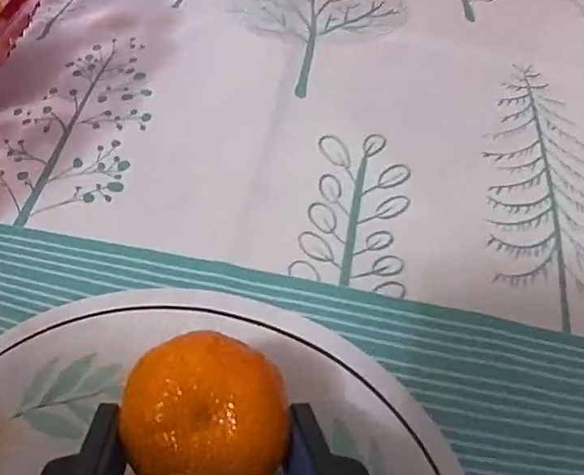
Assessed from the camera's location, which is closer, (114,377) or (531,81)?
(114,377)

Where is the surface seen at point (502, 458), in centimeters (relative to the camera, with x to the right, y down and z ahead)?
(6.6, 6.3, 12.8)

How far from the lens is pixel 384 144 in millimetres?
195

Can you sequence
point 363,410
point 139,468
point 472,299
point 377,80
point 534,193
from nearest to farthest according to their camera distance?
point 139,468 → point 363,410 → point 472,299 → point 534,193 → point 377,80

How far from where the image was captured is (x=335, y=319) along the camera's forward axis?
0.153 meters

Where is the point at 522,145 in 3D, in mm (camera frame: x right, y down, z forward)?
(101, -41, 197)

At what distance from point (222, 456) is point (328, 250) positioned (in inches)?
3.50

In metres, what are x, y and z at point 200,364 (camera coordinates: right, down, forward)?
(-0.019, 0.027, 0.101)

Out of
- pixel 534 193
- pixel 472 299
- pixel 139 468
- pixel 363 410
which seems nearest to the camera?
pixel 139 468

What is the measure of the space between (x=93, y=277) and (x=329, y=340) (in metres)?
0.084

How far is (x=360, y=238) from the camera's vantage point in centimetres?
17.0

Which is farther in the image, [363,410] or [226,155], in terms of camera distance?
[226,155]

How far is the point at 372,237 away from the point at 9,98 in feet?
0.653

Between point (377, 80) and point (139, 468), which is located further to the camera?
point (377, 80)

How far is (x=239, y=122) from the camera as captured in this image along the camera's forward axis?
204 millimetres

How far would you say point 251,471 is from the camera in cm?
9.5

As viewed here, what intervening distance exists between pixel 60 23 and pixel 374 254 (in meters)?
0.244

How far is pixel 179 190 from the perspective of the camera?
18.4cm

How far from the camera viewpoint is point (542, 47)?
0.242 metres

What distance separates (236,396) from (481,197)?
12.8cm

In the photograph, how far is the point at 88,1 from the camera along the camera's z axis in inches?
11.04

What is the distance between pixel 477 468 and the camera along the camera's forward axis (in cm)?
12.6

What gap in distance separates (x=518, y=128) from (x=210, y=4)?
0.180 metres
